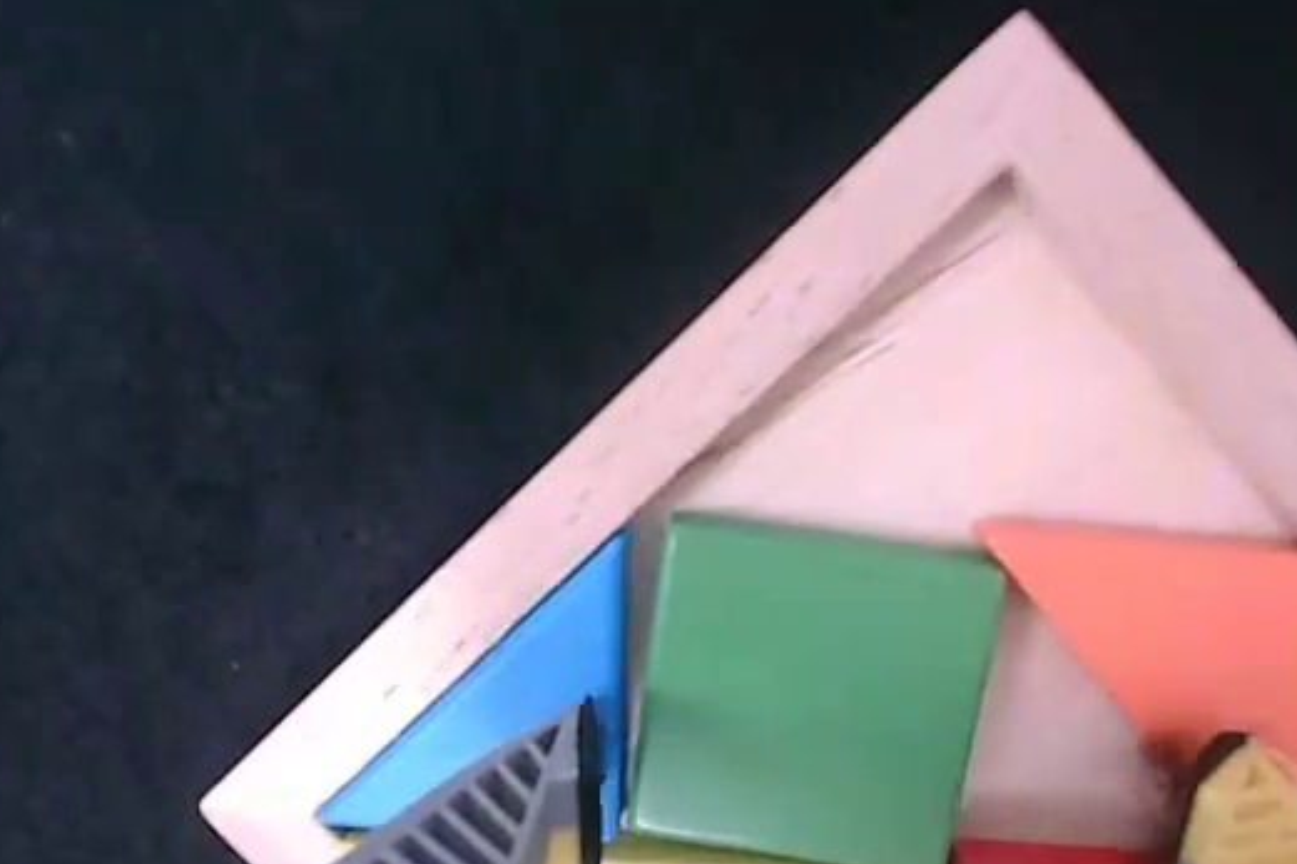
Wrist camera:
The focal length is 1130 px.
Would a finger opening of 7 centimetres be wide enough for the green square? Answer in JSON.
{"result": true}
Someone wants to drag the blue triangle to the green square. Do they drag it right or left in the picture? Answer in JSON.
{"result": "right"}
